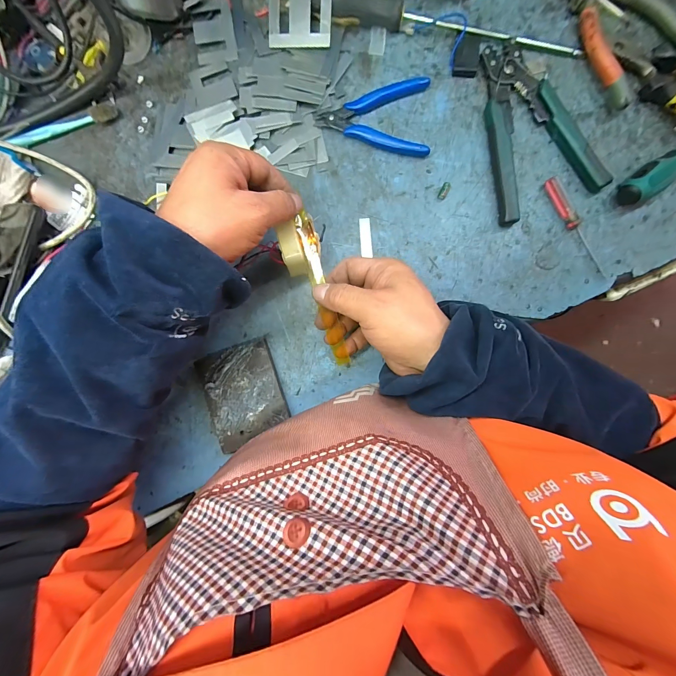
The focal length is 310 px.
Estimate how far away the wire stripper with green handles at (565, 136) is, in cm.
32.3
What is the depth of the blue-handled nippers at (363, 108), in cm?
33.3
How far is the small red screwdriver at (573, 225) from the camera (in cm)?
32.3
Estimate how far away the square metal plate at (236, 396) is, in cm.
33.9
